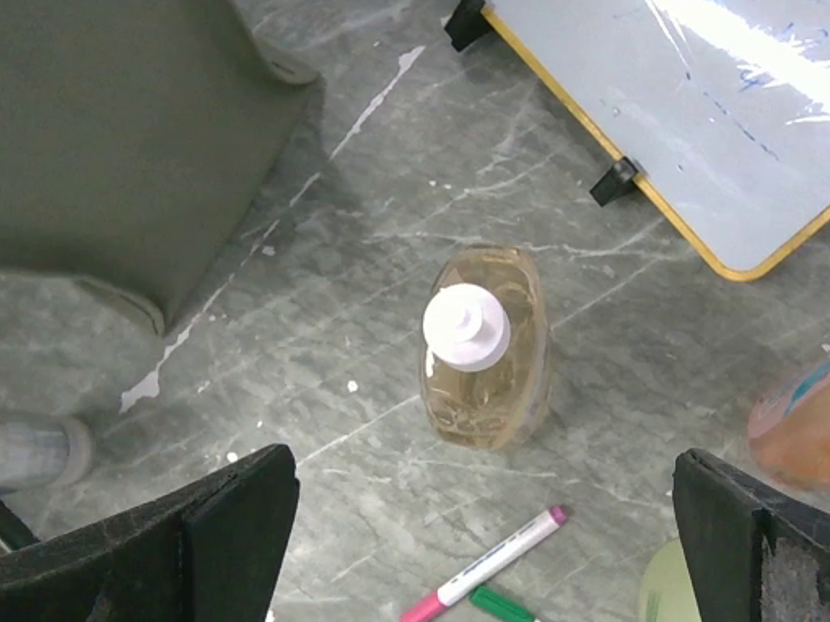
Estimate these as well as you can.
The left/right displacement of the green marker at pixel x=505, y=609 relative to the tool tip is 0.1 centimeters to the right.
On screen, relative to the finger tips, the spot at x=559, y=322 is higher.
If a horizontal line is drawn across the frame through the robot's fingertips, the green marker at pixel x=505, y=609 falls below it.
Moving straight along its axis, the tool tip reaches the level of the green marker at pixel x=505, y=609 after 5.8 centimeters.
